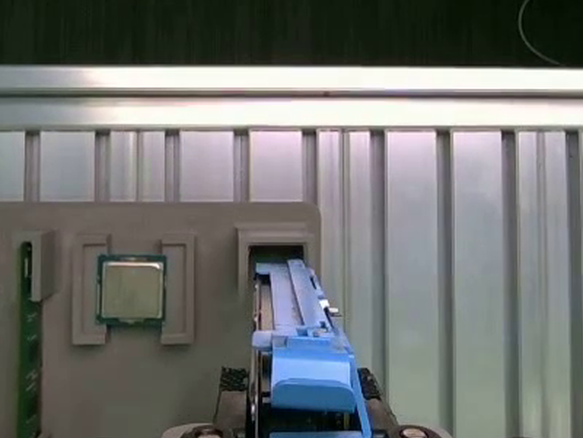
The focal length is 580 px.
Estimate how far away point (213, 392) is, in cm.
31.8
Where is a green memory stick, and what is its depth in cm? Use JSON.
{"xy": [28, 346], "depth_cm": 29.9}
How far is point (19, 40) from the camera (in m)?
1.131
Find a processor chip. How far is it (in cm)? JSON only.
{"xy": [133, 289], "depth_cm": 30.6}
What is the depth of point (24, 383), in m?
0.295
